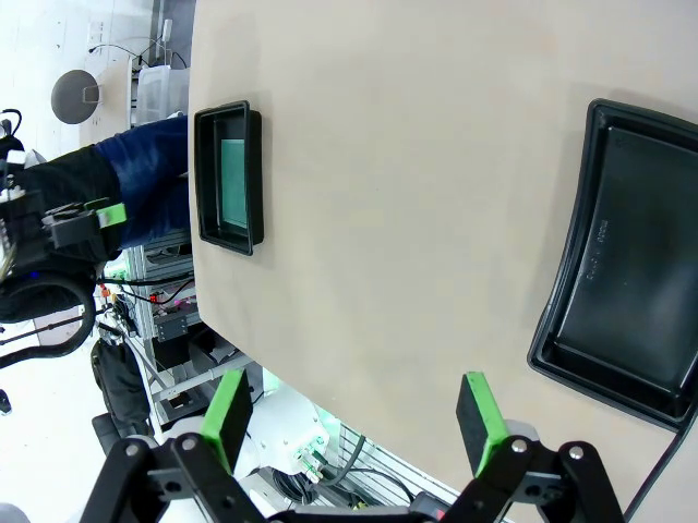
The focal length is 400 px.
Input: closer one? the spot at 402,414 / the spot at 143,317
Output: the spot at 402,414
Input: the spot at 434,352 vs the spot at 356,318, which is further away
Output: the spot at 356,318
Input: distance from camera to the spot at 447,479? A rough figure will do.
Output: 375 mm
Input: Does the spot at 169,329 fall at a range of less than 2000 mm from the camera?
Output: yes
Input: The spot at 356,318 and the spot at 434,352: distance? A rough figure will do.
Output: 98 mm
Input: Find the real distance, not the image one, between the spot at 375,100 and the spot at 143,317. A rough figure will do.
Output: 1565 mm
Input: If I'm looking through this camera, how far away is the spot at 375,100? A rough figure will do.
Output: 332 mm
